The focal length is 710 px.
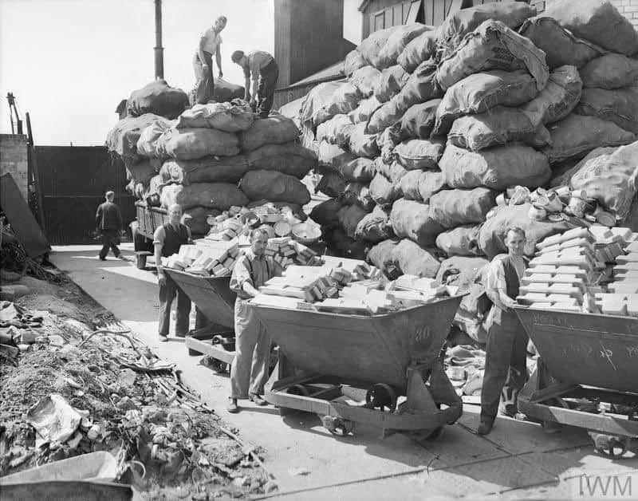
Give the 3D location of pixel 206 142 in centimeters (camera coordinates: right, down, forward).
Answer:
(-177, -171, 1127)

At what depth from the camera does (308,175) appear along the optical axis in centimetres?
1611

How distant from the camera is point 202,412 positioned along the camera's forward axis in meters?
6.23

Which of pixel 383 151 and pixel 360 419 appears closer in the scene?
pixel 360 419

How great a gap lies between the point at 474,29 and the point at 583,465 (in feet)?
16.8

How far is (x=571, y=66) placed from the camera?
7.95 metres

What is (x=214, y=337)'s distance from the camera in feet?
24.8

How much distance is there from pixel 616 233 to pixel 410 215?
3011 millimetres

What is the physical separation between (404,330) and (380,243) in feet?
15.4

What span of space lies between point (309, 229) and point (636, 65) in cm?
495

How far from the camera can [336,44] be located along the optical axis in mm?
25031

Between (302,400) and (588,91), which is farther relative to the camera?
(588,91)

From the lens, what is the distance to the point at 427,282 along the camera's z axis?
19.0 ft

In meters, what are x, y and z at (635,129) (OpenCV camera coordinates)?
(3.65, -1.40, 8.23)

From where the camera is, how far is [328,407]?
555 cm

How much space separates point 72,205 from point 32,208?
2145 mm

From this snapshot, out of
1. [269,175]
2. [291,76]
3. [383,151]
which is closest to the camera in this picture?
[383,151]

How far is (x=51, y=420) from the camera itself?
15.8ft

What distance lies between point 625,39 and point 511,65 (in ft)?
4.64

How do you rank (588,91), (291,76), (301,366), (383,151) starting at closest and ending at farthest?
(301,366) → (588,91) → (383,151) → (291,76)

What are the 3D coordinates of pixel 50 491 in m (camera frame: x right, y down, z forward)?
(-1.32, 1.18, 3.51)

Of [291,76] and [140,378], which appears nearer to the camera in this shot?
[140,378]

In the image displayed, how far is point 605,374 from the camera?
206 inches
